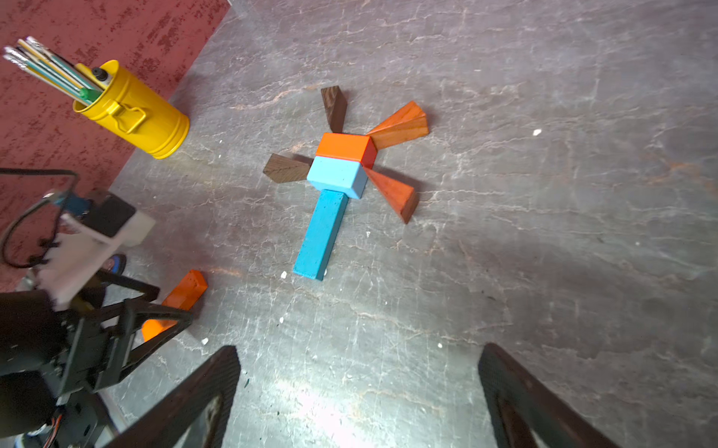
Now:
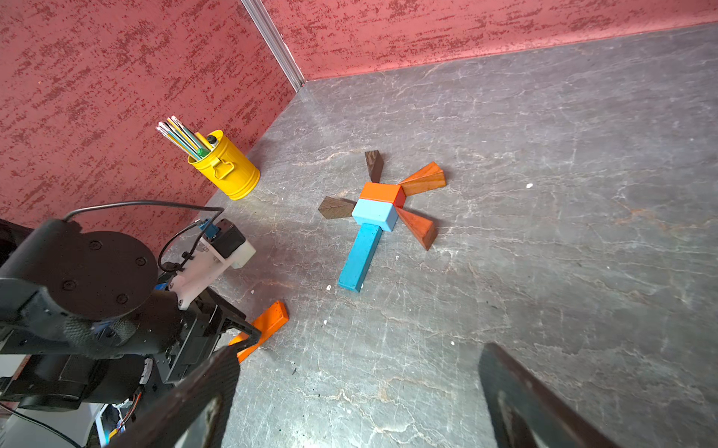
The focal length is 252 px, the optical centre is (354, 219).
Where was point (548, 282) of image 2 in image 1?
[559, 264]
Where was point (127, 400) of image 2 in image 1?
[44, 425]
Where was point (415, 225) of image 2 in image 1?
[390, 193]
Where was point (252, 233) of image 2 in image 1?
[184, 204]
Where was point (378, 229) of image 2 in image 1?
[343, 196]
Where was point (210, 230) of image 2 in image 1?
moved
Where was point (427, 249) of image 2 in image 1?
[406, 221]
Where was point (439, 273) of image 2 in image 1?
[422, 254]
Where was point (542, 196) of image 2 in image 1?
[553, 147]
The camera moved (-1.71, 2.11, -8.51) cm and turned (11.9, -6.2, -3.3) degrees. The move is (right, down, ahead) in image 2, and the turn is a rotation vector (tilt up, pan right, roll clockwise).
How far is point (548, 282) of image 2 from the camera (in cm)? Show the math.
Same point in image 1: (559, 264)
Lens distortion: small
Corrected for the turn = (559, 264) rotated by (-11.9, 6.2, 3.3) degrees = (621, 344)
Shift in x = 621 − 548 = 73 px
Pixels from centre = 621 − 354 = 267 px
Depth = (focal length × move right − pixels from centre × move ahead) ÷ shift = (252 × (-1.71) − 267 × (-8.51)) ÷ 73 = (-430.92 − (-2272.17)) ÷ 73 = 1841.25 ÷ 73 = 25.2 cm
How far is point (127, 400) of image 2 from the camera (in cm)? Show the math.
Same point in image 1: (44, 425)
Lens distortion: small, but non-square pixels can throw off triangulation
Depth ≈ 37.8 cm
